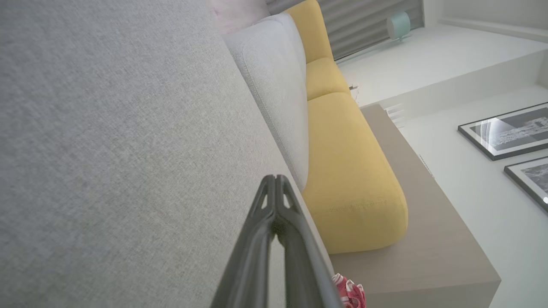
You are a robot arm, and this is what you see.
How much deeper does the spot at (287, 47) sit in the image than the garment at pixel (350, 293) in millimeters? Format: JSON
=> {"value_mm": 612}
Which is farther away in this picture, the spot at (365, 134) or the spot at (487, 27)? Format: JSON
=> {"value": "spot at (487, 27)"}
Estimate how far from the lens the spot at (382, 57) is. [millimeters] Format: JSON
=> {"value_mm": 2635}
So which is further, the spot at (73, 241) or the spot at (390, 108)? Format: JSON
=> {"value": "spot at (390, 108)"}
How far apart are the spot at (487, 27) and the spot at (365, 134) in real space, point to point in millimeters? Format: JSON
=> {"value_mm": 2482}
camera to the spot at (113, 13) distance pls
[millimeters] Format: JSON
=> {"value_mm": 151}
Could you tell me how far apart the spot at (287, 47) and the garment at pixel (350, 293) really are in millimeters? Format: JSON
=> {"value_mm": 1127}
